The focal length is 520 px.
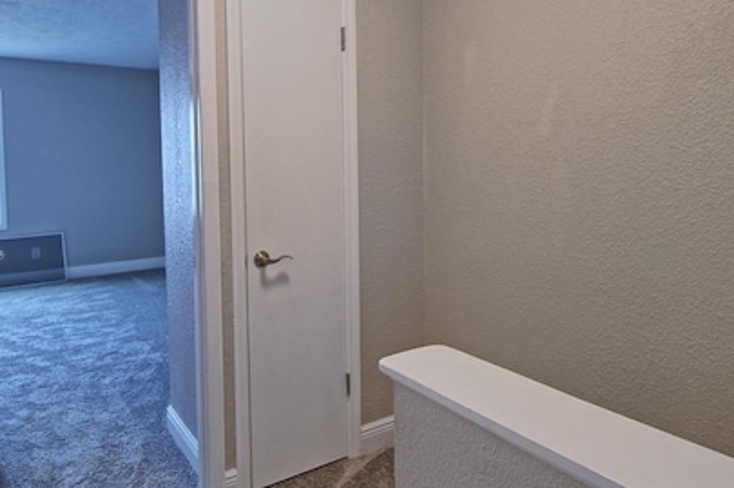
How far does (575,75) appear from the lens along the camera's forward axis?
1.78 m

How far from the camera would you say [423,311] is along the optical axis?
2.53 metres

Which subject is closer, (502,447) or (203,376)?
(502,447)

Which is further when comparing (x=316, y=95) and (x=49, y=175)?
(x=49, y=175)

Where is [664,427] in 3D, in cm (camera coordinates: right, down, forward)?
(88, 54, 172)

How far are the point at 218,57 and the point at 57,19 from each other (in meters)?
2.93

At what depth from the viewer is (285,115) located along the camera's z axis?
1.99 m

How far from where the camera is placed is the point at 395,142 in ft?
7.63

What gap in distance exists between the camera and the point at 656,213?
1.65m

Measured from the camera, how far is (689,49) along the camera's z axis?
1510 millimetres

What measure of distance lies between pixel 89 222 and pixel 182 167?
4533 millimetres

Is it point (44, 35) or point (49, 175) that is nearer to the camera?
point (44, 35)

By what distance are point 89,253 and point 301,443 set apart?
4.82 metres

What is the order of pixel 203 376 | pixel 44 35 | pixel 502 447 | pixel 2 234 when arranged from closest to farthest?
pixel 502 447, pixel 203 376, pixel 44 35, pixel 2 234

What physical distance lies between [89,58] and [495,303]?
5.24m

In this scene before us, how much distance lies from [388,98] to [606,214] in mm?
1009

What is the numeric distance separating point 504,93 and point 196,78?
117cm

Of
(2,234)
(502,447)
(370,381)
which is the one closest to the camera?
(502,447)

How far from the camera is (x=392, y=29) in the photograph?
2246 mm

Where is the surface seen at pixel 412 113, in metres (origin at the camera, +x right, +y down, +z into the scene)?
(0.20, -0.61, 2.35)

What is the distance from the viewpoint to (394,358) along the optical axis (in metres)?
1.21

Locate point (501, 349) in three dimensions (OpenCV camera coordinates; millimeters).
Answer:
(524, 409, 2189)

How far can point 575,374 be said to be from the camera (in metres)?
1.94
